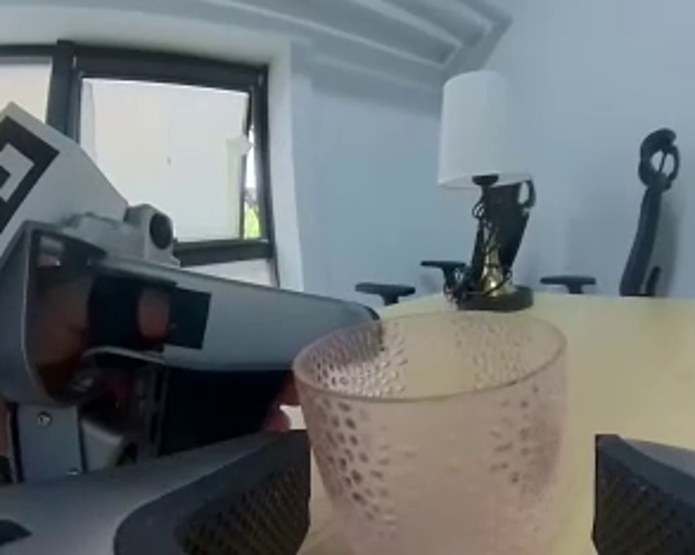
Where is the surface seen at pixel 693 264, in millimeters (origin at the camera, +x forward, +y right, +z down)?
(963, 1309, -39)

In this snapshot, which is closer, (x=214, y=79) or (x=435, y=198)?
(x=214, y=79)

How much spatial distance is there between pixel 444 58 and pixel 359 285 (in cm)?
156.1

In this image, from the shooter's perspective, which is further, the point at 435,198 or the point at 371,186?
the point at 435,198

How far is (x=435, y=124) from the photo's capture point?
6.267 feet

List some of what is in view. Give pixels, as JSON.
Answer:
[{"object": "cup", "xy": [440, 439]}]

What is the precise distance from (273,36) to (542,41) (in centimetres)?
127.1

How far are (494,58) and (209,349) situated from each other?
2098 mm

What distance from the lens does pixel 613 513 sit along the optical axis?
0.193 ft

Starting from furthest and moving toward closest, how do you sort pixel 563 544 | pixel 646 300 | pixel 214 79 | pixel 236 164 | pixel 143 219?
pixel 236 164 → pixel 214 79 → pixel 646 300 → pixel 143 219 → pixel 563 544

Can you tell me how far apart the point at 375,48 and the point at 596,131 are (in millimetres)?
1198

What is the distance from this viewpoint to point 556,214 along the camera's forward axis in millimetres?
1460

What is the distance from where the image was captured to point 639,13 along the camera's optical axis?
3.112 ft

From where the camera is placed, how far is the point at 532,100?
147.3cm

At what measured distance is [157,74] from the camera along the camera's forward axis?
4.617 feet

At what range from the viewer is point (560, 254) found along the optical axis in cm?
146.4

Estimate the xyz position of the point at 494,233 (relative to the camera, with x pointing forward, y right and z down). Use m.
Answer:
(0.532, 0.232, -0.070)

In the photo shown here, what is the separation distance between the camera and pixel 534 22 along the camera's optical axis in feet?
4.531
